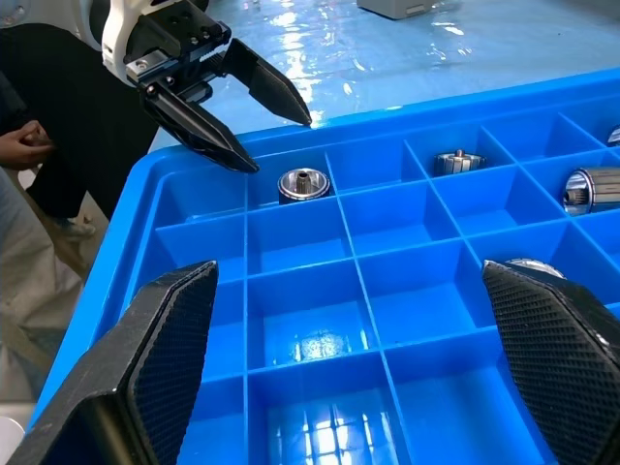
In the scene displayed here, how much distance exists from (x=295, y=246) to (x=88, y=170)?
0.754 metres

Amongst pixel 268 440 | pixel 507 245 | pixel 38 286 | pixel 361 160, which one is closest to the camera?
pixel 268 440

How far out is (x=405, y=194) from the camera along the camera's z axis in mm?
218

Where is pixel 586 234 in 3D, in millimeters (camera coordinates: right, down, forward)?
(133, -1, 176)

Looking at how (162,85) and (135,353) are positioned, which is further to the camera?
(162,85)

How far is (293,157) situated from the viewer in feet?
0.824

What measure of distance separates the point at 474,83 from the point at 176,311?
1.317 ft

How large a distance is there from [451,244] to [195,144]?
149 millimetres

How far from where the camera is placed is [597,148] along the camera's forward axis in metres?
0.224

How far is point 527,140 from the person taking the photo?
253mm

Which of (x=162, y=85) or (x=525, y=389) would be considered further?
(x=162, y=85)

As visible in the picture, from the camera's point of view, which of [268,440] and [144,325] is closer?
[144,325]

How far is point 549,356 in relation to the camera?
7.4 cm

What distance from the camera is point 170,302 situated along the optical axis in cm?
7.2

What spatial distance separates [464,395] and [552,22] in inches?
20.58

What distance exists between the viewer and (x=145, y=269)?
0.191m

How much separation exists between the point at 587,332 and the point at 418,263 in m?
0.125

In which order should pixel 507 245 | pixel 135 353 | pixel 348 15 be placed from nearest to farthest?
pixel 135 353, pixel 507 245, pixel 348 15

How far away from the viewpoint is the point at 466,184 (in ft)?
0.724

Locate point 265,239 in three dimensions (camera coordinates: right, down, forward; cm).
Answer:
(-2.2, 0.2, 22.5)

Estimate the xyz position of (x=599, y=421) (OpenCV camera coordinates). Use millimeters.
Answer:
(48, 30, 61)

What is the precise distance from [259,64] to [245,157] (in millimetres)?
71

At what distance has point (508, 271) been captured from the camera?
91mm
